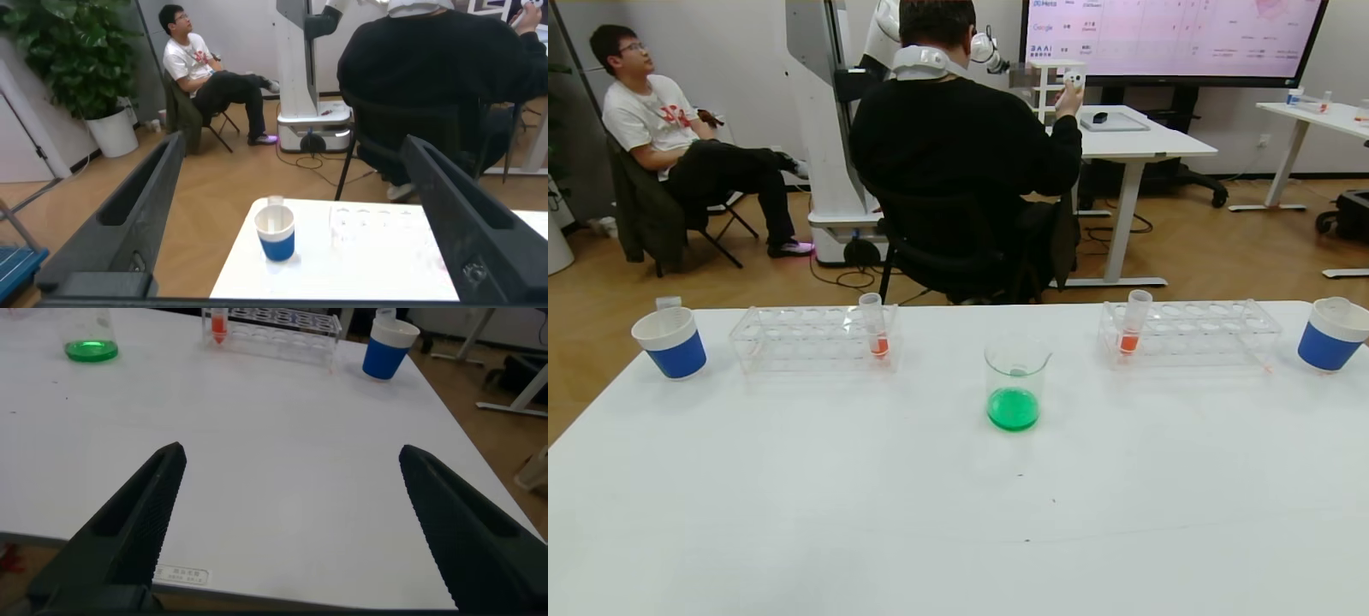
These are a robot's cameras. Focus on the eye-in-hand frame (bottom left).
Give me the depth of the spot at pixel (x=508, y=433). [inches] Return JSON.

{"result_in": 74.4}

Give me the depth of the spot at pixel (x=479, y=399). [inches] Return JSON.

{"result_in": 87.0}

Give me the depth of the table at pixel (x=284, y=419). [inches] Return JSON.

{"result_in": 15.1}

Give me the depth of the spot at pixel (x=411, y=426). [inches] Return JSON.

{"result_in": 16.4}

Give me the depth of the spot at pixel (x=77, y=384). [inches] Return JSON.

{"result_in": 14.9}

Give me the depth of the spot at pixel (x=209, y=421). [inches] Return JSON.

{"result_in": 14.1}

